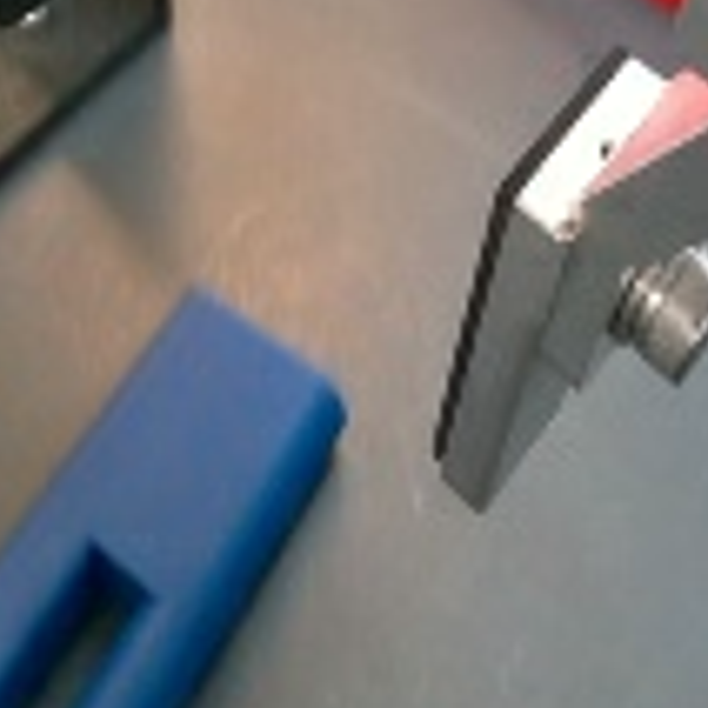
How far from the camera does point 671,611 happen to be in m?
0.212

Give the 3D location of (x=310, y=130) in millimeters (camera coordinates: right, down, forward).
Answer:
(-12, -43, 269)

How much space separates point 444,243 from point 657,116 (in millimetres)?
151

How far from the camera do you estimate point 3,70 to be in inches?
10.22

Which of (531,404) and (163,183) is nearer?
(531,404)

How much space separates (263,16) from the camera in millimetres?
289

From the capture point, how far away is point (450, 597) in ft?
0.683

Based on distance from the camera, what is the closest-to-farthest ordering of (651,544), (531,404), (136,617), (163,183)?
1. (531,404)
2. (136,617)
3. (651,544)
4. (163,183)

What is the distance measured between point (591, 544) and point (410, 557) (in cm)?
3.6

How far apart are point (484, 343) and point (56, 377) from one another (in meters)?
0.131

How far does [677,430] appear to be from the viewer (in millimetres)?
234

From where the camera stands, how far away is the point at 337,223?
9.98 inches

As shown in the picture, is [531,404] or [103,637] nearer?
[531,404]

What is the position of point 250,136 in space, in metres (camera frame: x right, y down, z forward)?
(-0.027, -0.041, 0.265)

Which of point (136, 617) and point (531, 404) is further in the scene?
point (136, 617)

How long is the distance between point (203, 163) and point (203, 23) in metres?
0.042

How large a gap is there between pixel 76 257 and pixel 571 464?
11.6 centimetres

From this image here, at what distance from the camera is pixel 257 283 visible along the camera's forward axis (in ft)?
0.794

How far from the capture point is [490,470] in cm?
12.9

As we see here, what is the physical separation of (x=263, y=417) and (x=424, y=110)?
0.319 feet

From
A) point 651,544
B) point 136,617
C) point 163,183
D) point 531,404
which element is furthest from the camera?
point 163,183

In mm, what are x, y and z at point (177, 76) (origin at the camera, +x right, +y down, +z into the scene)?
(-47, -55, 274)

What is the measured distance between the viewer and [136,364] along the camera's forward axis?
209mm
